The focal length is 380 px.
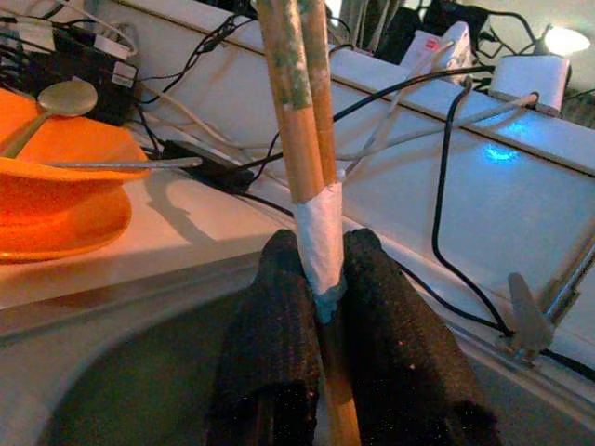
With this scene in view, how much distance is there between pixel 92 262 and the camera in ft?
0.833

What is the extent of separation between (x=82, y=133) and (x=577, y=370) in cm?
55.3

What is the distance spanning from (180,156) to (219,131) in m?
0.078

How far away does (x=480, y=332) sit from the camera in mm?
416

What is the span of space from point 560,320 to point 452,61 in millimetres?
311

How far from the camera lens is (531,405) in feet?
1.141

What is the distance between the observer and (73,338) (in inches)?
7.32

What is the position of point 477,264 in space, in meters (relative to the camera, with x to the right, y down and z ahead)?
(0.214, 0.056, 0.443)

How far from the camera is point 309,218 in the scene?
0.071 m

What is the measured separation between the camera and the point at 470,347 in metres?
0.379

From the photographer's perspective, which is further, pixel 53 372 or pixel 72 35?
pixel 72 35

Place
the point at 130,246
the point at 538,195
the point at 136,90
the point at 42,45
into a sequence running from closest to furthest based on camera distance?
the point at 130,246
the point at 538,195
the point at 42,45
the point at 136,90

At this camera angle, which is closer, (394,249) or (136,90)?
(394,249)

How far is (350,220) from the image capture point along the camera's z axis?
516 mm

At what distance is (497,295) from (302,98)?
45.2 cm

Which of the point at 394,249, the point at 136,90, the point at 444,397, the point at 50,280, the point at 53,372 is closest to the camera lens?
the point at 444,397

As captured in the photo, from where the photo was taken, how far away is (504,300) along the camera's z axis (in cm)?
43.1

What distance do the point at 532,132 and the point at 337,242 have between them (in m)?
0.416

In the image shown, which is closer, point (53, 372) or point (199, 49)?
point (53, 372)

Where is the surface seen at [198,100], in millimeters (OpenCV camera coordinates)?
(-161, -191, 619)

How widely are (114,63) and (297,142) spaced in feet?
2.145

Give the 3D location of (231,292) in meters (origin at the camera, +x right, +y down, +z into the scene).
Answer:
(-0.052, 0.061, 0.305)

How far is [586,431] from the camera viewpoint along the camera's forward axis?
33.0cm
